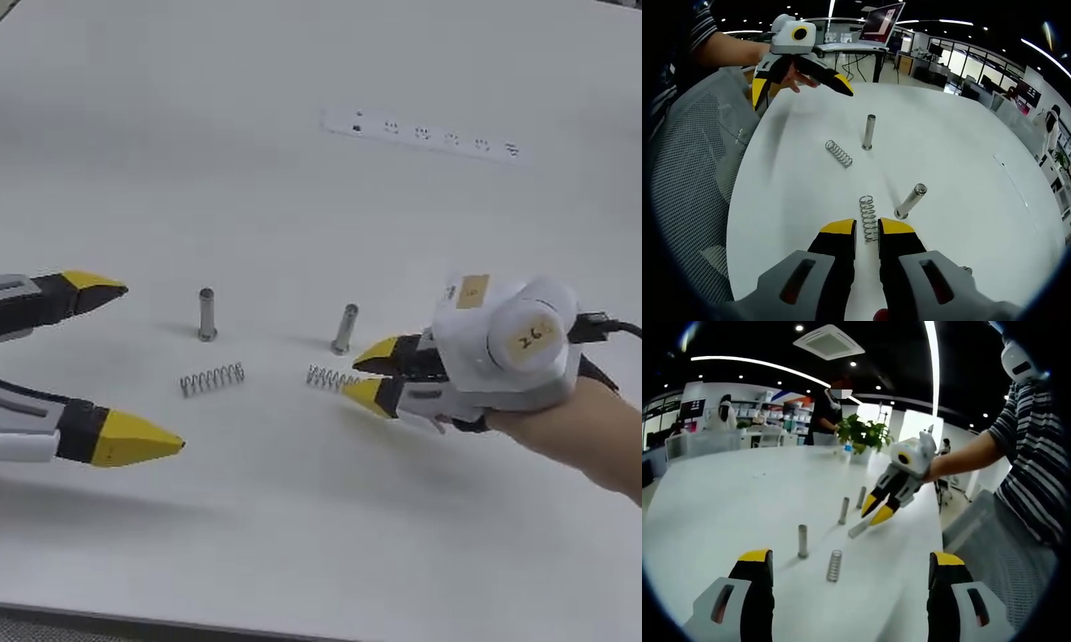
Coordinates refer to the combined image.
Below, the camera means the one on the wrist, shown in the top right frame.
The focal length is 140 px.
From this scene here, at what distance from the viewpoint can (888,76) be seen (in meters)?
3.531

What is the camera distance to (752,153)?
196 millimetres

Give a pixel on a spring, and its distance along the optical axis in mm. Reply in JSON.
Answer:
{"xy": [866, 210], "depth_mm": 153}

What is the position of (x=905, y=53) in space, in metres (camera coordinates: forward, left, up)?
(3.940, -1.561, 3.814)

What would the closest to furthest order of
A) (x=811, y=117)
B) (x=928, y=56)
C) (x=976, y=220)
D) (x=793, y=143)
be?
(x=976, y=220) → (x=793, y=143) → (x=811, y=117) → (x=928, y=56)

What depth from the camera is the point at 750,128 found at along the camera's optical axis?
24.5 centimetres

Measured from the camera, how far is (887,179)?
0.618ft

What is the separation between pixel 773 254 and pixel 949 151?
328mm

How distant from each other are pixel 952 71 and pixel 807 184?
608.4cm

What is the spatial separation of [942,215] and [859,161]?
0.138 metres

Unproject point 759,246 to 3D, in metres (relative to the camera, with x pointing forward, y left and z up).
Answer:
(0.102, 0.112, -0.096)

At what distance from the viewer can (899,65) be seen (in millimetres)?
4070

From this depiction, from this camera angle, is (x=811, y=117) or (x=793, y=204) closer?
(x=793, y=204)

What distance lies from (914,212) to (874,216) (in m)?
0.049

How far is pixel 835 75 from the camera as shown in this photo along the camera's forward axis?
0.209 metres

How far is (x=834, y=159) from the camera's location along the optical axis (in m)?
0.206

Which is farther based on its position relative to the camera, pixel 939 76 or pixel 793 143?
pixel 939 76

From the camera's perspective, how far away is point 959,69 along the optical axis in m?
3.545
